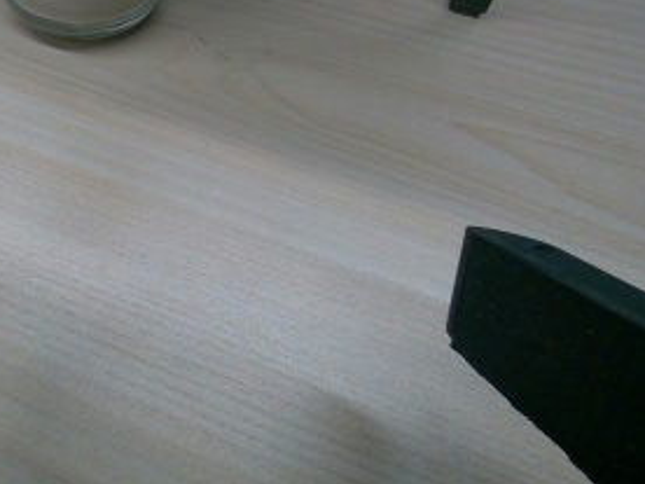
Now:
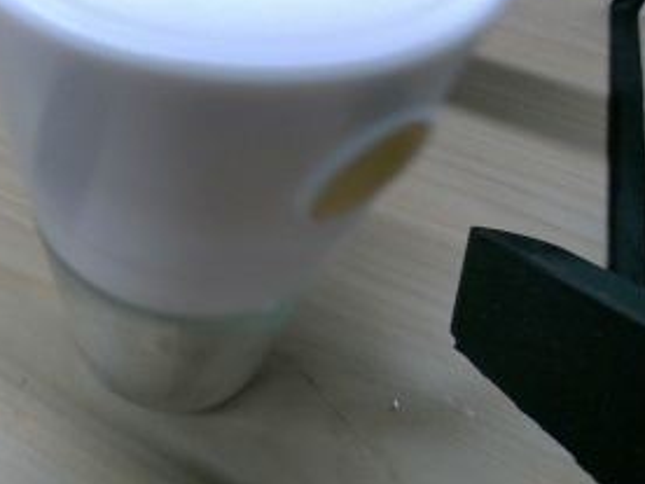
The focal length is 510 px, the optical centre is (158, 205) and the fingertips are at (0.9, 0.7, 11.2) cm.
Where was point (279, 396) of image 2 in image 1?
[172, 46]
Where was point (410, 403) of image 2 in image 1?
[280, 49]
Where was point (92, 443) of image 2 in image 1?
[21, 71]
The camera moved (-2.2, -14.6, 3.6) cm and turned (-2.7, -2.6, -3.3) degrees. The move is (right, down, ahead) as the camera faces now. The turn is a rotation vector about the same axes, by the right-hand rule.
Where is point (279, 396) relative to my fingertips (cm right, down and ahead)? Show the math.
In image 1: (172, 46)
Lens distortion: small
With the camera's turn undone = (172, 46) rotated by (2.7, 2.6, 3.3) degrees = (206, 21)
Shift in y = 21 - 396 = -375 px
Pixels from centre = 21 - 205 = -184 px
Depth = (focal length * move down - pixels from centre * move ahead) / shift = (510 * (-14.6) - (-184) * 3.6) / (-375) = (-7446 - (-662.4)) / (-375) = -6783.6 / (-375) = 18.1 cm
Right of the camera = (x - centre x) * depth / focal length = (279 - 158) * 18.1 / 510 = 4.3 cm
Down from the camera = (y - centre y) * depth / focal length = (396 - 205) * 18.1 / 510 = 6.8 cm
Offset = (right, down, depth) - fingertips = (4.3, 6.8, 18.1) - (0.9, 0.7, 11.2) = (3.4, 6.1, 6.9) cm
Would closing now pinch that exact spot? no
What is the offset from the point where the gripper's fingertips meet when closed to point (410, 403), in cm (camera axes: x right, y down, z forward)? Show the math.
In image 1: (280, 49)
Lens distortion: small
With the camera's turn undone = (280, 49) rotated by (2.7, 2.6, 3.3) degrees = (317, 28)
Shift in y = 28 - 403 = -375 px
Pixels from centre = 28 - 205 = -177 px
Depth = (focal length * move down - pixels from centre * move ahead) / shift = (510 * (-14.6) - (-177) * 3.6) / (-375) = (-7446 - (-637.2)) / (-375) = -6808.8 / (-375) = 18.2 cm
Right of the camera = (x - centre x) * depth / focal length = (410 - 158) * 18.2 / 510 = 9.0 cm
Down from the camera = (y - centre y) * depth / focal length = (403 - 205) * 18.2 / 510 = 7.1 cm
Offset = (right, down, depth) - fingertips = (9.0, 7.1, 18.2) - (0.9, 0.7, 11.2) = (8.1, 6.4, 7.0) cm
Would closing now pinch that exact spot? no
